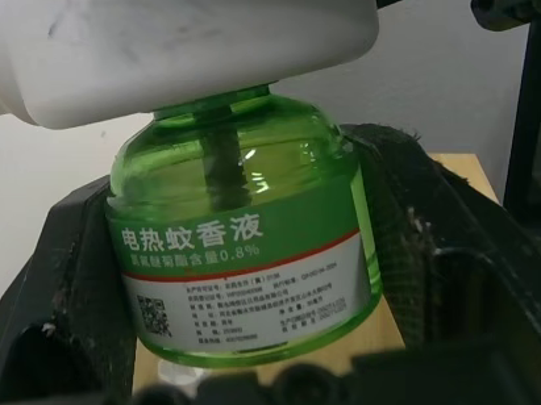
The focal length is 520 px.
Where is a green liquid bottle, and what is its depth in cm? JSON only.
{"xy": [242, 236], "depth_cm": 6.9}
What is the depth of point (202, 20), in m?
0.061
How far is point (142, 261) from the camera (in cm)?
7.5
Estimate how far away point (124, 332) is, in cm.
8.0
